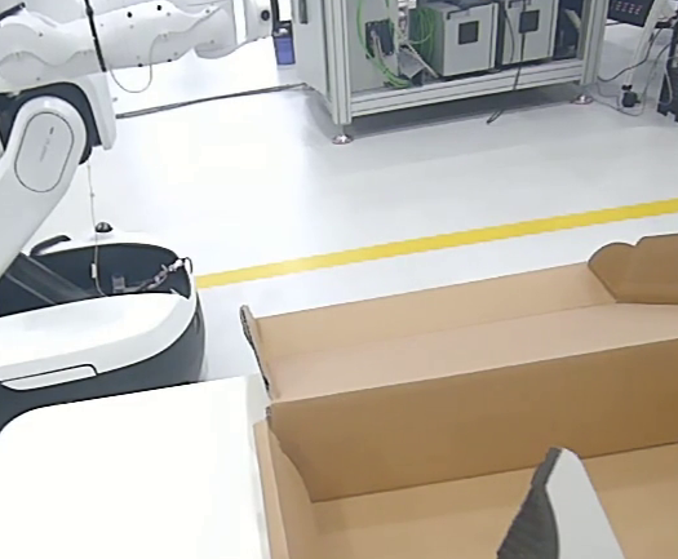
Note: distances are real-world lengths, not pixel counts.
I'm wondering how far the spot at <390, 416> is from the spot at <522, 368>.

around 7.4 cm

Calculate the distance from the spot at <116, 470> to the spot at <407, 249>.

around 184.8 cm

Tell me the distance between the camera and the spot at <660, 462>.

around 36.6 cm

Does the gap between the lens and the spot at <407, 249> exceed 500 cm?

no

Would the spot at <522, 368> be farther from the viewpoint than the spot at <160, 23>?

no

